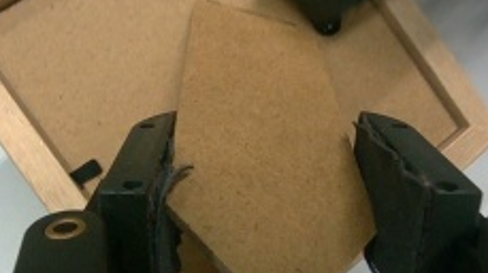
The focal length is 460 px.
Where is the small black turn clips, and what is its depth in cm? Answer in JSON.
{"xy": [86, 169], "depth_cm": 10.6}
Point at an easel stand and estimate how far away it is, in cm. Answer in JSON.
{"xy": [265, 169], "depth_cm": 8.9}
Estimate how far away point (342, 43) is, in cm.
13.8
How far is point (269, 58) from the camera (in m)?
0.107
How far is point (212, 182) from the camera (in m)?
0.086
